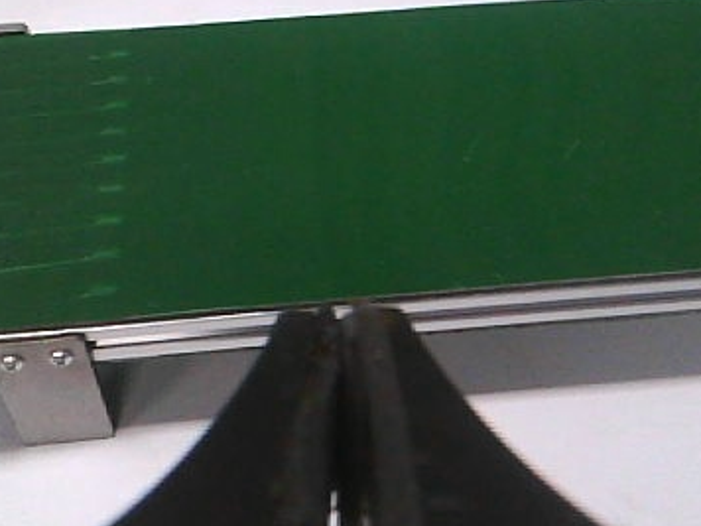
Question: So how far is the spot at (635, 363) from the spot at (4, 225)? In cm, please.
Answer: 24.6

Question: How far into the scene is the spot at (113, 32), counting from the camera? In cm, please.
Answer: 40.3

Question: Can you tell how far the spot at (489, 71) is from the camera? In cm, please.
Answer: 39.2

